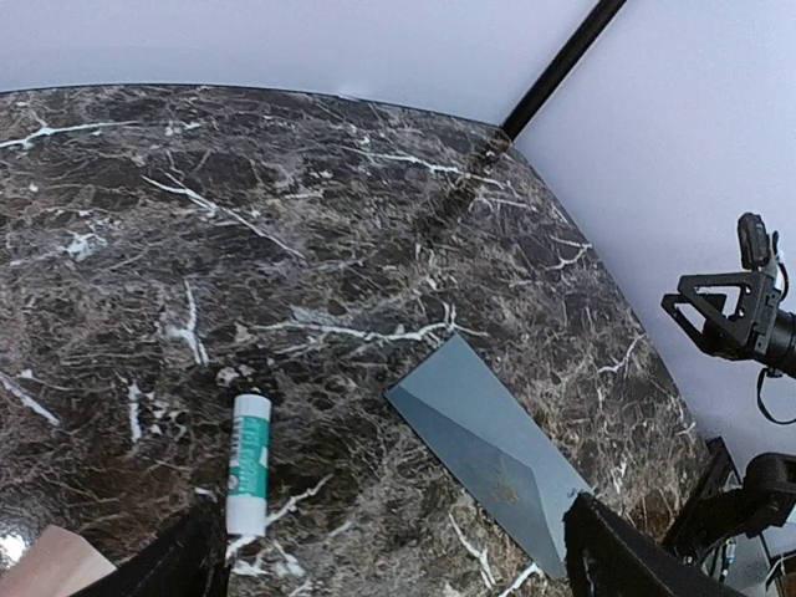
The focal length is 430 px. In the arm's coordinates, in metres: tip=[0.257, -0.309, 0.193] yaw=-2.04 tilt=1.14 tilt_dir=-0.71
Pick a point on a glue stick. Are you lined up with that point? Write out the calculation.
Glue stick: at (246, 484)
Where the gripper would land if it went straight down: (260, 555)
Gap right in the picture ≈ -0.016 m
Gap up in the picture ≈ 0.040 m
Picture right, in the arm's axes = (cos(yaw), sin(yaw)) = (cos(-2.04), sin(-2.04)) = (-0.452, -0.892)
Picture up, in the arm's axes = (-sin(yaw), cos(yaw)) = (0.892, -0.452)
Move = gap right × picture right + gap up × picture up = -0.016 × (-0.452, -0.892) + 0.040 × (0.892, -0.452) = (0.043, -0.004) m
Target = tip + move = (0.257, -0.309) + (0.043, -0.004) = (0.300, -0.313) m
Length of the move = √(0.043² + (-0.004)²) = 0.043 m
Lined up (within 0.02 m)? 0.043 ≥ 0.02, so no
